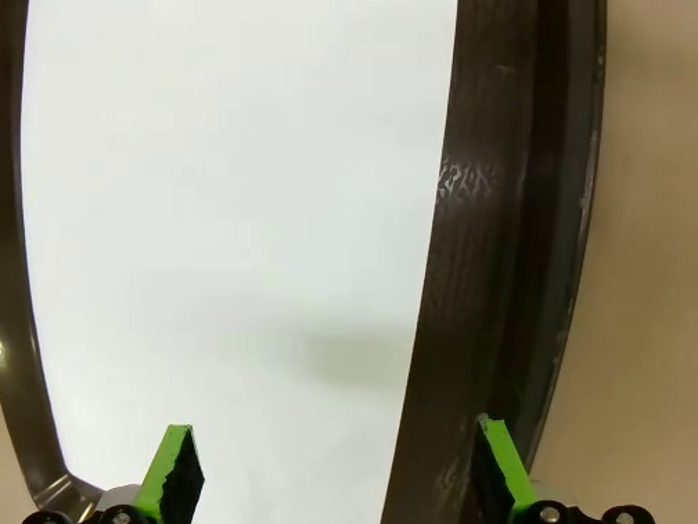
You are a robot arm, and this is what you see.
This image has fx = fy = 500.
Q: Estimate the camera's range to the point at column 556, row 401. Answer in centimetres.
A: I'd say 17.8 centimetres.
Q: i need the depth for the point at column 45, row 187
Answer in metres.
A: 0.220 metres.
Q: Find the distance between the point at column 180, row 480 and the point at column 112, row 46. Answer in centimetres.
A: It's about 17.9 centimetres.
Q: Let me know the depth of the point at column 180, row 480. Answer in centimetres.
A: 11.3 centimetres from the camera.
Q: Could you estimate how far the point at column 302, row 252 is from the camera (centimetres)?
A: It's about 18.8 centimetres away.
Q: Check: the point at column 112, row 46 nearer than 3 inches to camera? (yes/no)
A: no
